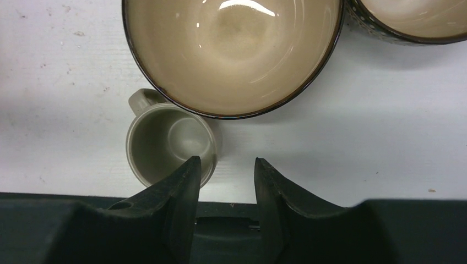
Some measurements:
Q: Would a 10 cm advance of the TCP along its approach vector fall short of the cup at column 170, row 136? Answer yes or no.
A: no
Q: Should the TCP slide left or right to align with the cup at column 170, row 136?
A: left
